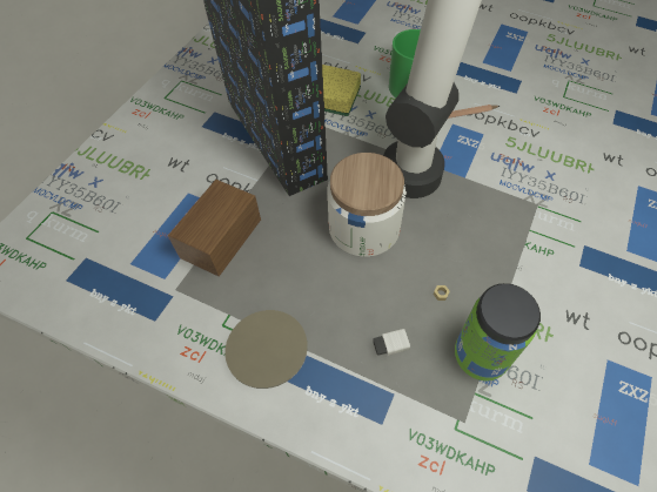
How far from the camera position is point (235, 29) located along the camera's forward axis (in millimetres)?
550

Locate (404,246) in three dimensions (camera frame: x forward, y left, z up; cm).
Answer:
(62.7, -9.6, 0.0)

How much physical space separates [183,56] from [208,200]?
343mm

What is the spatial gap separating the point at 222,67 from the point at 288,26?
25.2cm

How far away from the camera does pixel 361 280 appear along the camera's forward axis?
604 mm

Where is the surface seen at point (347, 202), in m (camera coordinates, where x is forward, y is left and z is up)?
(0.543, -0.021, 0.047)

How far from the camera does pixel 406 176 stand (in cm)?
64.1

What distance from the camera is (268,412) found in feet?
1.731

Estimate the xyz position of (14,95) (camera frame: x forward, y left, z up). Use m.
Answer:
(1.875, 1.090, 0.528)

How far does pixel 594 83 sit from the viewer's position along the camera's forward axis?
0.779m

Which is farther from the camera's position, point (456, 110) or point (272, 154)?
point (456, 110)

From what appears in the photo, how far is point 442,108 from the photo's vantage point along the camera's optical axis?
556mm

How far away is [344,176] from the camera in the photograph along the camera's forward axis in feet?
1.843

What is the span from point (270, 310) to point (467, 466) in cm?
26.3

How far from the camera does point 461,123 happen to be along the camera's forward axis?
29.02 inches

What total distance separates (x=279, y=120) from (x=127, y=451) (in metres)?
0.995

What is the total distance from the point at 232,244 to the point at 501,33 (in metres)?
0.603

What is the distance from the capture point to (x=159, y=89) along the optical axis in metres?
0.787

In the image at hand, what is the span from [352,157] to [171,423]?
3.108 ft
